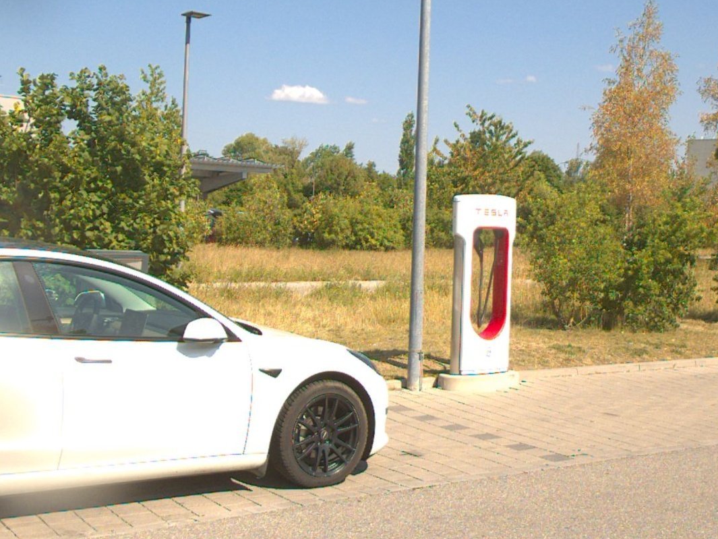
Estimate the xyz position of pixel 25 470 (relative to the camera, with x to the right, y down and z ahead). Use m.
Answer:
(-1.75, 1.00, 5.80)

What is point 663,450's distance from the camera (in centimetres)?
802

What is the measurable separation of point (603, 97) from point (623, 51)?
518cm

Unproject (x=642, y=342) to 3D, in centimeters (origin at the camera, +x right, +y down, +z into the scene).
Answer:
(362, 89, 1385)

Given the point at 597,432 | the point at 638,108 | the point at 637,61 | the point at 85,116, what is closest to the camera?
the point at 597,432

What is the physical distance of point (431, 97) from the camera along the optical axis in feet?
33.8

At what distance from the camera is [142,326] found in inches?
245

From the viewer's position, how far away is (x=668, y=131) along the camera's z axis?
3984 centimetres

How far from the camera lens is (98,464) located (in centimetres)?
599

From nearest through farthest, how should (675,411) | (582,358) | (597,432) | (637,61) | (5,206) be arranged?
(597,432)
(675,411)
(5,206)
(582,358)
(637,61)

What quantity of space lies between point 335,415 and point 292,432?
0.33 metres

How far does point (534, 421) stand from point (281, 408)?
3.31m

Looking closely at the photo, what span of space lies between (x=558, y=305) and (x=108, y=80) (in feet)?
22.7

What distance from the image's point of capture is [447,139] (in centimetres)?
4068

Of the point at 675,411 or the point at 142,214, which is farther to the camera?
the point at 142,214

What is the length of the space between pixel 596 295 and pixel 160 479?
9.95m

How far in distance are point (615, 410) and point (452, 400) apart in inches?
58.2

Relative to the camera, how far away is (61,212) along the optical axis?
1046 centimetres

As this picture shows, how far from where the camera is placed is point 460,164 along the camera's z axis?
4072 cm

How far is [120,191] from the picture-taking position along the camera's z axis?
35.8 ft

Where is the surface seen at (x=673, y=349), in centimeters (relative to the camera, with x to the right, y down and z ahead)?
(394, 95, 1353)

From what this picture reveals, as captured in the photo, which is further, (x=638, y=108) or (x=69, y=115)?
(x=638, y=108)

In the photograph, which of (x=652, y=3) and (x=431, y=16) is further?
(x=652, y=3)
